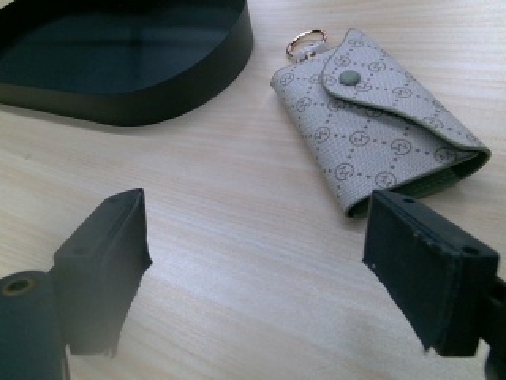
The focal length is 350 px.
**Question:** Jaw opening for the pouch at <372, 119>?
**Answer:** 6 centimetres.

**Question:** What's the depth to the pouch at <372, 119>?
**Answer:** 16 centimetres.

